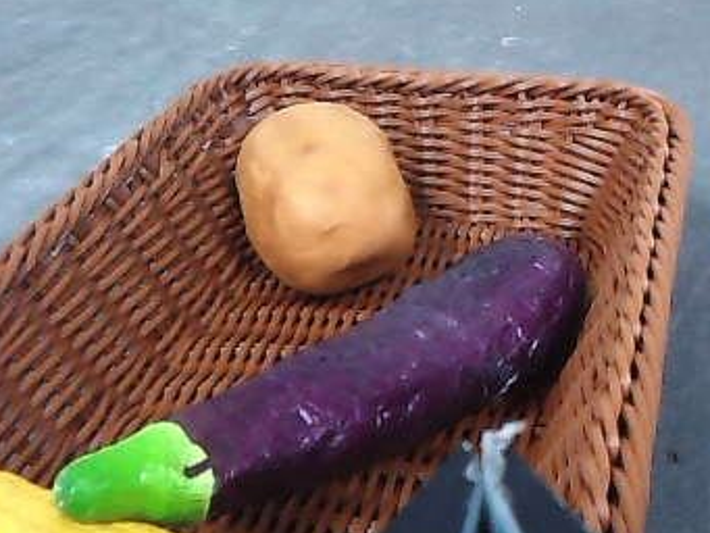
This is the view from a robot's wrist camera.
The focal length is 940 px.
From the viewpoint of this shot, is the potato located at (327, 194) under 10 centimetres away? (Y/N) N.
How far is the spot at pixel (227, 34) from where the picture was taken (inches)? Around 23.9 inches.
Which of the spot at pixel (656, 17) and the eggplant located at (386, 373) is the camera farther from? The spot at pixel (656, 17).
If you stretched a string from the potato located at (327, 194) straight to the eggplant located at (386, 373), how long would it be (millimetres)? Around 79 millimetres.
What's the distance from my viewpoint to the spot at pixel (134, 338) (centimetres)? Around 31.6 centimetres.
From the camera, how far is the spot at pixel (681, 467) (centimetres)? Around 27.4 centimetres.
